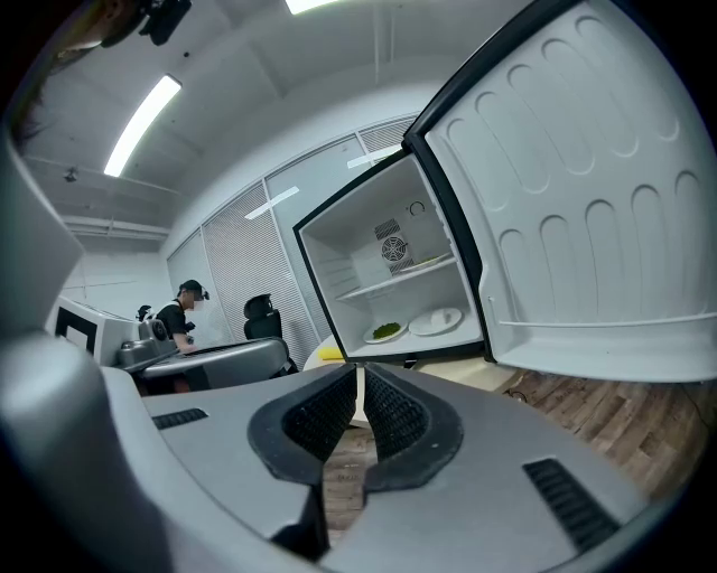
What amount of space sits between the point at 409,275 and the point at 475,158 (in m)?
0.273

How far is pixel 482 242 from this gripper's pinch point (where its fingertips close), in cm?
25.0

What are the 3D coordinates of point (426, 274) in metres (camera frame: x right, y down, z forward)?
(0.220, -0.025, 0.536)

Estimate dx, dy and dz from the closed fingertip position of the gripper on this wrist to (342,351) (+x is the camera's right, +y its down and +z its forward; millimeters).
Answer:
(-47, 166, 402)

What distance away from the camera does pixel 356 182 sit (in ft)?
1.195

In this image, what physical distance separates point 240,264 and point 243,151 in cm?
148.9

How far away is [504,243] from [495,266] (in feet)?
0.124

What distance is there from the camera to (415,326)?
1.612ft

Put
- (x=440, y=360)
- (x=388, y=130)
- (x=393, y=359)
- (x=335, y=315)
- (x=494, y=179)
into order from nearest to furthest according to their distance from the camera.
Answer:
(x=494, y=179)
(x=440, y=360)
(x=393, y=359)
(x=335, y=315)
(x=388, y=130)

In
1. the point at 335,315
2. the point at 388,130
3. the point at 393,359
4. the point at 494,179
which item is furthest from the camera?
the point at 388,130

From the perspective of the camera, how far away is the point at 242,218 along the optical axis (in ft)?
5.444

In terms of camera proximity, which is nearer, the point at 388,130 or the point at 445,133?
the point at 445,133

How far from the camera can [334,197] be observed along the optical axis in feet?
1.320

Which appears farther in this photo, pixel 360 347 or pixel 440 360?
pixel 360 347

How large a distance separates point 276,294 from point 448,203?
5.819 feet

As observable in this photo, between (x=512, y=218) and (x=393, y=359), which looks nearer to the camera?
(x=512, y=218)

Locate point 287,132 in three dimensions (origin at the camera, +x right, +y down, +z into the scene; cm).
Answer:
(-84.8, -176.4, 151.6)

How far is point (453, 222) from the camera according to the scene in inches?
9.69

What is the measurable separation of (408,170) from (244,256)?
6.396 feet

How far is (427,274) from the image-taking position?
53.4 centimetres

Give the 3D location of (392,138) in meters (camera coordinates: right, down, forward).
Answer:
(0.337, -1.472, 1.405)

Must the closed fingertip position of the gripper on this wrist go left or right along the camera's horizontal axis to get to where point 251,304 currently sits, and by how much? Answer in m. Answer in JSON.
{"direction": "left", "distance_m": 0.843}

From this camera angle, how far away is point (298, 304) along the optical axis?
164.2 cm

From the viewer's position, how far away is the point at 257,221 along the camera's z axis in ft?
5.373

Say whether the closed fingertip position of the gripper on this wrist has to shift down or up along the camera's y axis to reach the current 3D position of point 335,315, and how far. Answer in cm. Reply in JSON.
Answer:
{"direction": "down", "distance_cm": 4.6}

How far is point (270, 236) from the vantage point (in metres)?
1.630

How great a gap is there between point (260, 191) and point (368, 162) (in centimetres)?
121.0
